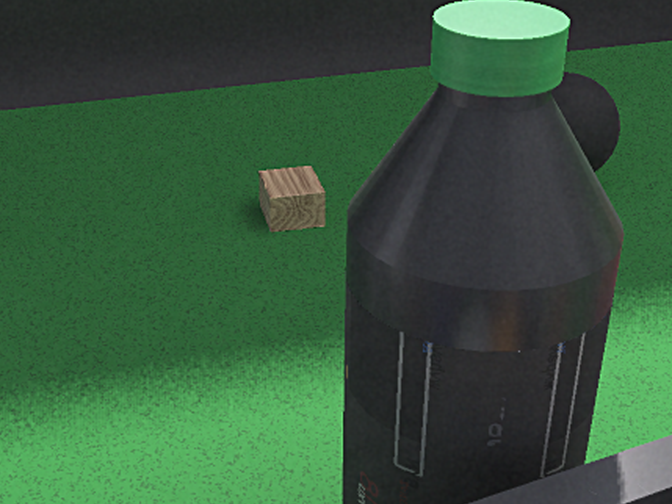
<question>I'd like to know which is nearer the camera: the bottle at x=475, y=282 or the block at x=292, y=199.</question>
<answer>The bottle.</answer>
<question>Estimate, in the real 3D scene, the distance from the bottle at x=475, y=282 to the block at x=292, y=199.</question>
<answer>25.8 cm.</answer>
<question>Depth reading at point x=566, y=424?</question>
<answer>24.6 cm.</answer>
